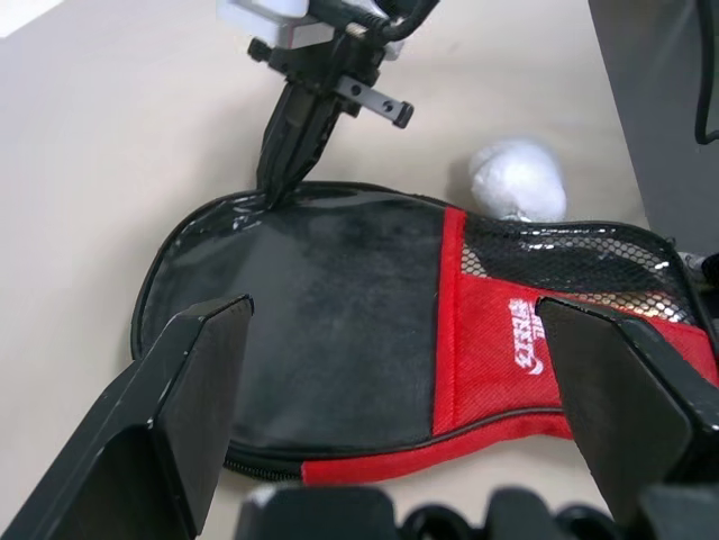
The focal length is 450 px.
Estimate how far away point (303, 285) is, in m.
0.234
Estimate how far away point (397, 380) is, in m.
0.195
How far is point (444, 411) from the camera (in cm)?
18.2
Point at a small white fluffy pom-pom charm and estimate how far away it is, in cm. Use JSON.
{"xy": [515, 174], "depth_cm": 26.8}
